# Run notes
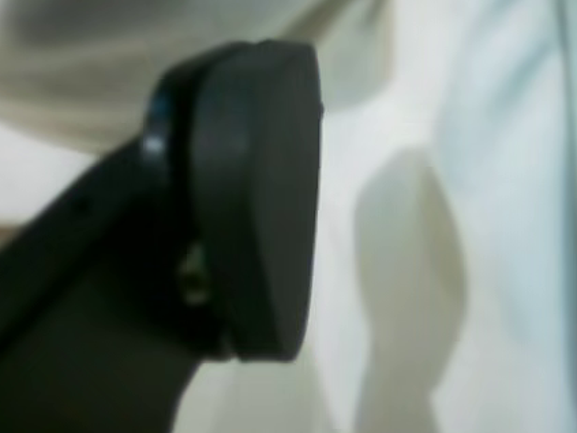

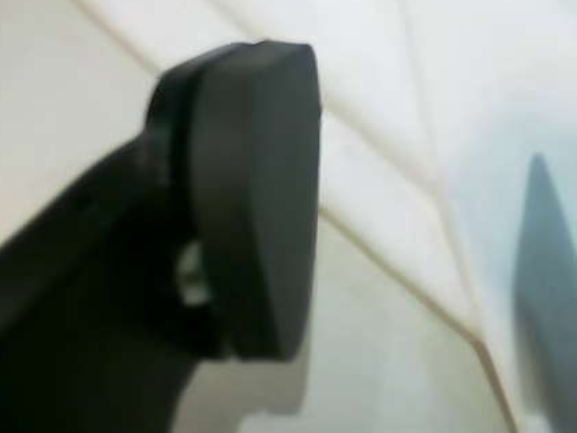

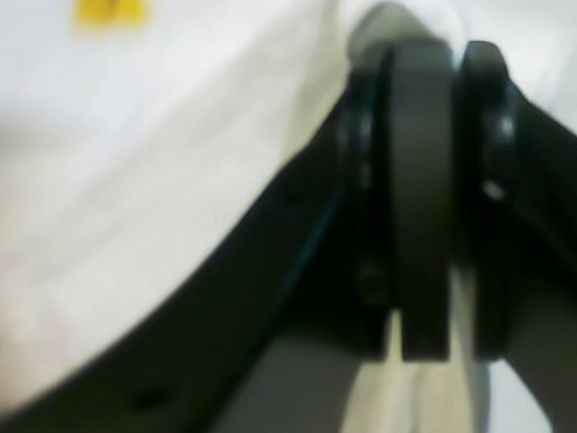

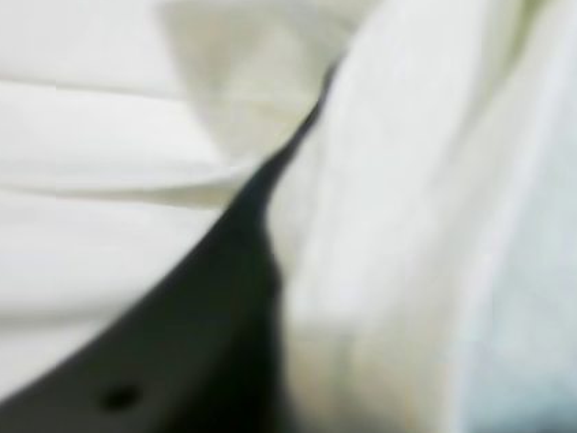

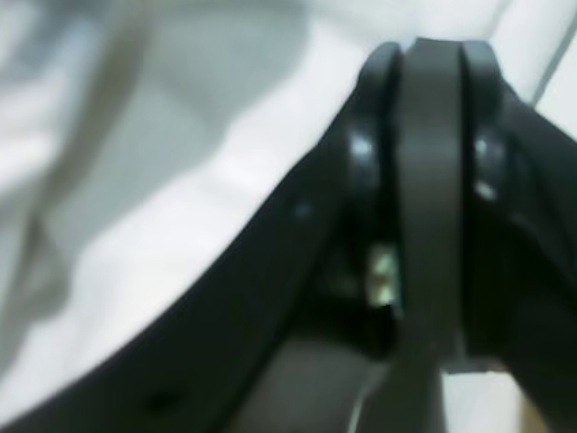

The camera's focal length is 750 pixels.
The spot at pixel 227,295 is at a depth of 0.075 metres.
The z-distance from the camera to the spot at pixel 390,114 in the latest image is 0.095 metres.
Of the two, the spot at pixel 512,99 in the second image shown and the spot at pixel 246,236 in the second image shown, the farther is the spot at pixel 512,99 in the second image shown.
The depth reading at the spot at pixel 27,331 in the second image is 0.072 metres.
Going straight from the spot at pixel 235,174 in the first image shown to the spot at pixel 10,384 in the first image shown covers 0.030 metres.
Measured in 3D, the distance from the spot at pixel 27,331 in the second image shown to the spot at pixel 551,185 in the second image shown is 0.125 metres.
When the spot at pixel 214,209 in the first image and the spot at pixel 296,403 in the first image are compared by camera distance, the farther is the spot at pixel 296,403 in the first image.
